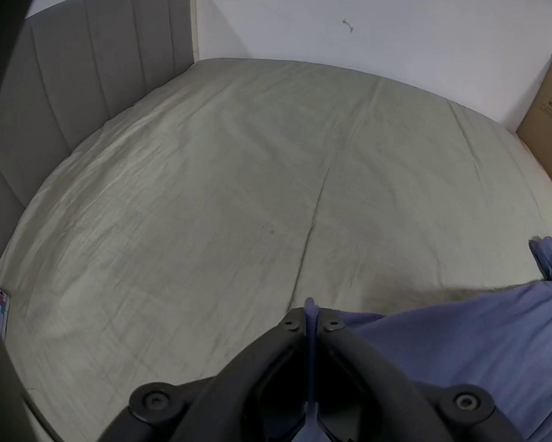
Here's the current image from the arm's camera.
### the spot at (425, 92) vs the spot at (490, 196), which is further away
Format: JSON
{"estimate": "spot at (425, 92)"}

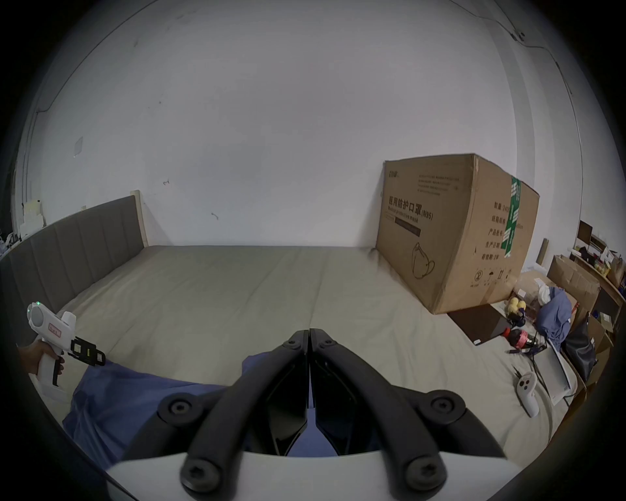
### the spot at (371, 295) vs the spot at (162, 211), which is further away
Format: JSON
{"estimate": "spot at (162, 211)"}

